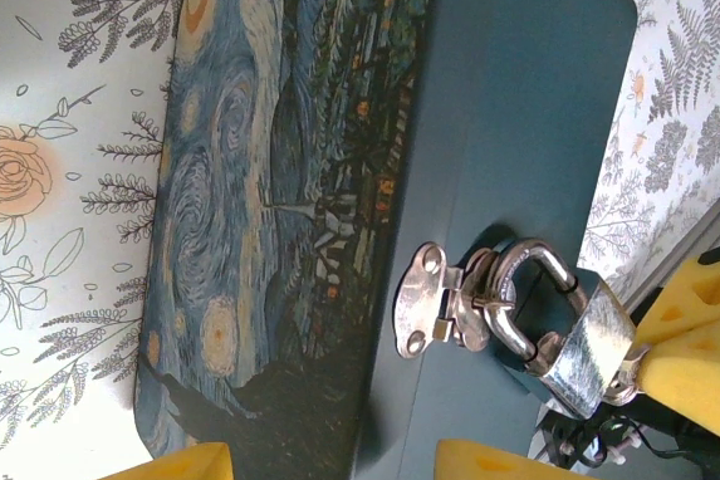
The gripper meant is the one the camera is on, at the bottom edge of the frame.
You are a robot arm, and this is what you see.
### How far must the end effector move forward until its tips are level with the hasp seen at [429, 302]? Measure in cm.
The hasp seen at [429, 302] is 1.5 centimeters ahead.

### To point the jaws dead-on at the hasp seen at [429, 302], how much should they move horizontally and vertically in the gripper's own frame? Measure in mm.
The gripper should go 18 millimeters right and 27 millimeters up.

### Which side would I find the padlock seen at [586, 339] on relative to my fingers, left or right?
Right, no doubt.

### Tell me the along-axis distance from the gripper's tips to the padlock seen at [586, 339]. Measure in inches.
I'd say 1.0 inches.

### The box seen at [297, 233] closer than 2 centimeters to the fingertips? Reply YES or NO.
NO

